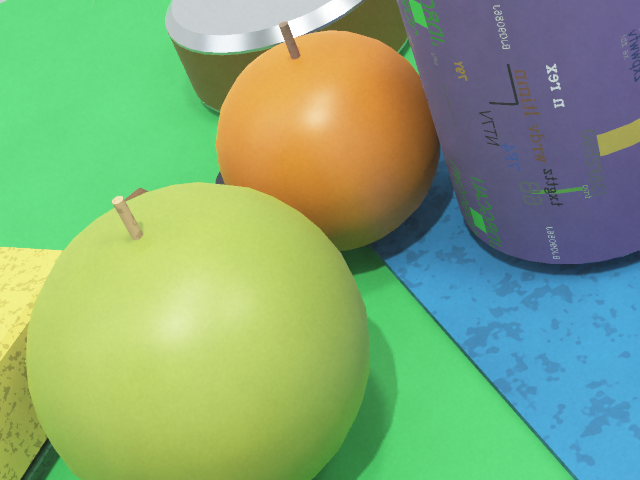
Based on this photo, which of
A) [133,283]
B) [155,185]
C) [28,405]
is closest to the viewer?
[133,283]

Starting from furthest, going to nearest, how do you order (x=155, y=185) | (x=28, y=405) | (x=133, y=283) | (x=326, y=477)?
(x=155, y=185), (x=28, y=405), (x=326, y=477), (x=133, y=283)

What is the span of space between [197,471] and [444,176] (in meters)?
0.138

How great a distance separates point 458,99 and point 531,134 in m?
0.019

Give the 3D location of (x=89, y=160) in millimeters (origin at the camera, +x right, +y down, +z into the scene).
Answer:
(-83, -29, 402)

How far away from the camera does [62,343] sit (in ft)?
0.742

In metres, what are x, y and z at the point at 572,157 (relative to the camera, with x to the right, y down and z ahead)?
(0.058, -0.019, 0.254)

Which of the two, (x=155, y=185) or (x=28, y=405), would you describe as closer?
(x=28, y=405)

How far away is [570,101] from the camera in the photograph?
24.4 centimetres

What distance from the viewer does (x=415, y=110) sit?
0.288m

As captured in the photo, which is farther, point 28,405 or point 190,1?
point 190,1

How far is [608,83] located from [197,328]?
0.340 feet

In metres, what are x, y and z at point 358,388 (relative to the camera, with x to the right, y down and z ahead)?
(0.008, 0.032, 0.242)

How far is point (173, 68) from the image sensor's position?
0.434 m

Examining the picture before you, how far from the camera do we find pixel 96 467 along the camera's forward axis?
0.750 ft

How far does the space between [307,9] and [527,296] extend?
0.132 metres

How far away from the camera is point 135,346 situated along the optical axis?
0.714 feet

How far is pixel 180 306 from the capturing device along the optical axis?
0.219m

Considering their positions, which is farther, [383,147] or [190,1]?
[190,1]

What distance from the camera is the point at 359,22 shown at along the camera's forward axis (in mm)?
365

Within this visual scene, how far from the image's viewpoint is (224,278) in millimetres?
222

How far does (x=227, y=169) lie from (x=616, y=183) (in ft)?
0.331

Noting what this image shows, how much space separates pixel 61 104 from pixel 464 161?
21.9 centimetres
